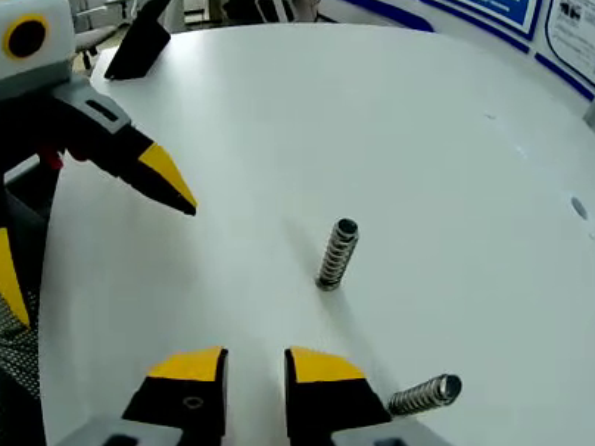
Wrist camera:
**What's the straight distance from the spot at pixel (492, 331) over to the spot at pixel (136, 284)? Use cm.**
26.0

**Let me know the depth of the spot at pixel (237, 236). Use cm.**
22.6

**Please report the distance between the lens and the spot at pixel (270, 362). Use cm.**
16.9

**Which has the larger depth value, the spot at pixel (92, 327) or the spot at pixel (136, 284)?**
spot at pixel (136, 284)

